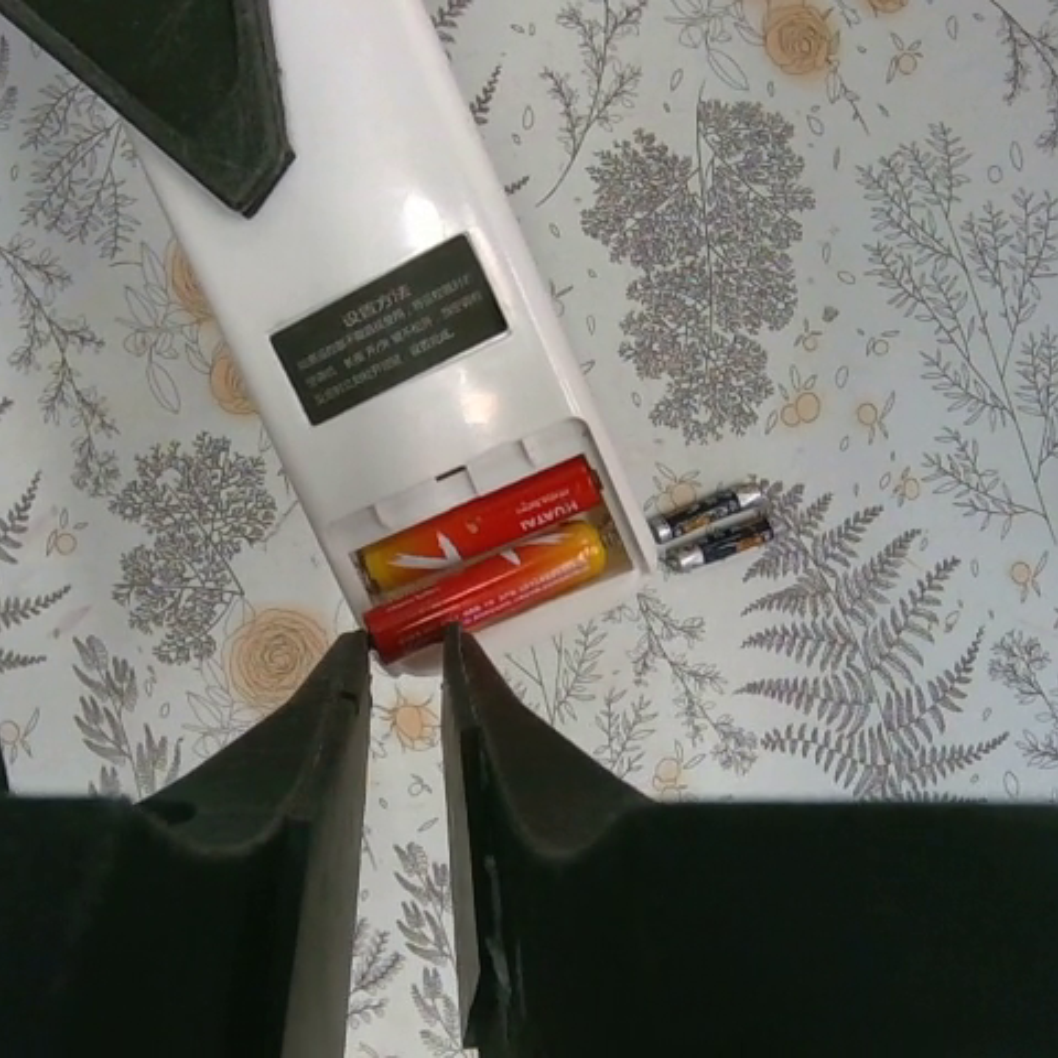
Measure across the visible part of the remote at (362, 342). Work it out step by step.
Physical span ≈ 5.2 cm
Edges: (252, 394), (532, 264)
Span in pixels = sqrt((532 - 252)^2 + (394 - 264)^2) = 309 px
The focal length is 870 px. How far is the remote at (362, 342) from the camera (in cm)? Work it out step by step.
Distance from the camera = focal length * physical span / span in pixels = 870 * 5.2 / 309 = 14.6 cm
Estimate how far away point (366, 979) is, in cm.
32.6
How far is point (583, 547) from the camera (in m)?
0.151
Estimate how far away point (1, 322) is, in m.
0.317
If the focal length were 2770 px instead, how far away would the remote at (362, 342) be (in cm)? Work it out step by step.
Distance from the camera = focal length * physical span / span in pixels = 2770 * 5.2 / 309 = 46.6 cm
